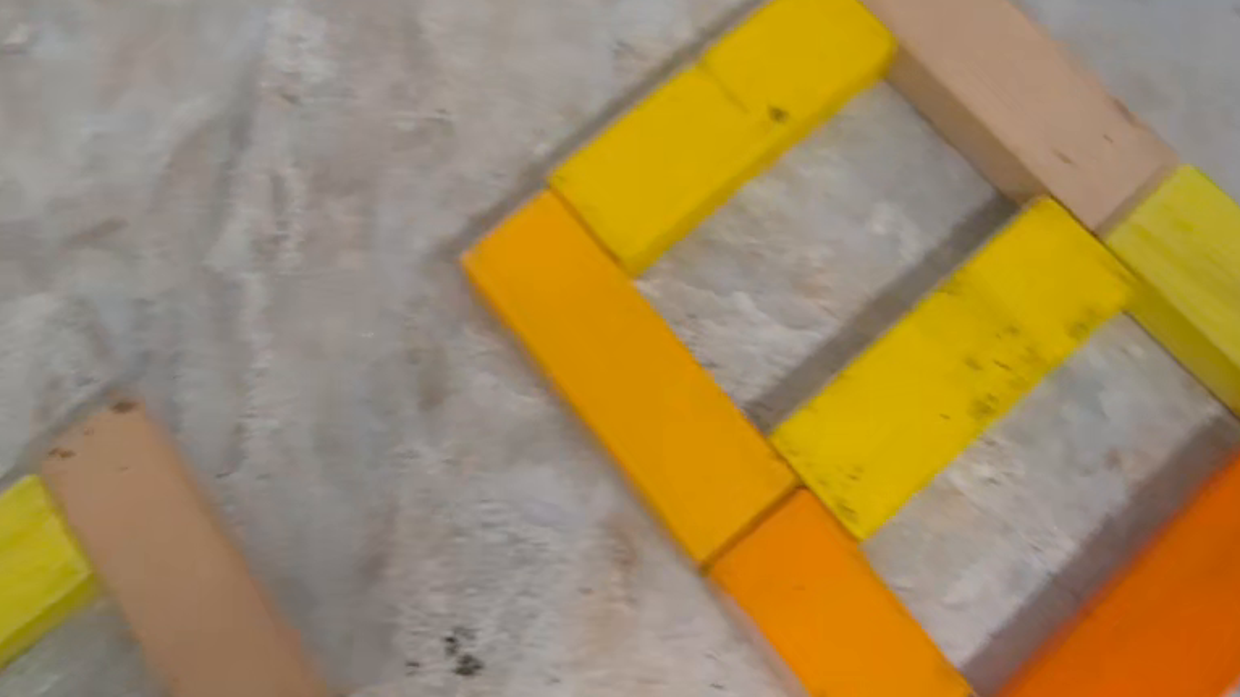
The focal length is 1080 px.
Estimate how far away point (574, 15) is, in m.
0.295
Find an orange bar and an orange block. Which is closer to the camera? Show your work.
Orange bar: pixel (653, 408), depth ~ 25.1 cm
Orange block: pixel (1116, 691), depth ~ 22.4 cm
Depths: 22.4 < 25.1
Closer: orange block
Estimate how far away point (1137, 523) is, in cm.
24.7
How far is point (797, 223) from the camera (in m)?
0.275
